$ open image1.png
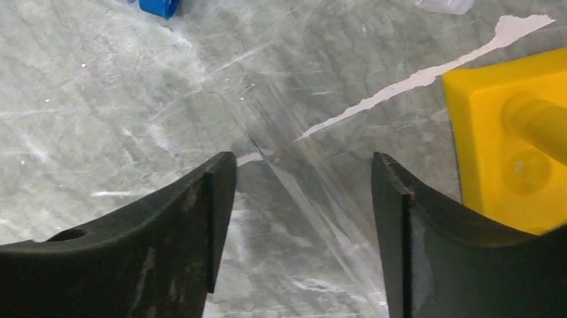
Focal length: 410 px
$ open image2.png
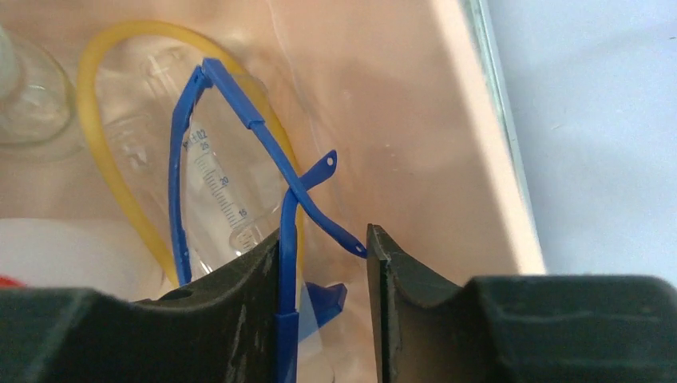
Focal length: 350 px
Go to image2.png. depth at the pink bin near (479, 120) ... 0.102 metres.
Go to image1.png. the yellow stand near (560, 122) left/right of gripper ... Right.
